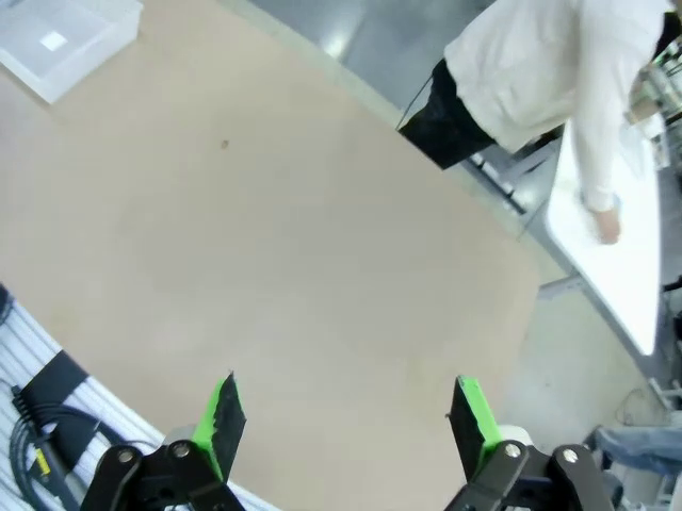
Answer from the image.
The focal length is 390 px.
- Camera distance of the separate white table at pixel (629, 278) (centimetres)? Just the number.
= 92.1
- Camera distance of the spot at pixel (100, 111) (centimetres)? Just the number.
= 45.9
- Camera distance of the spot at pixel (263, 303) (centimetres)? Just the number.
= 48.8
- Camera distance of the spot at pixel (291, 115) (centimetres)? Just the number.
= 57.9
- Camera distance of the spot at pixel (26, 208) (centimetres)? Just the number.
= 38.8
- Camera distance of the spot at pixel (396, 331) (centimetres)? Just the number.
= 55.1
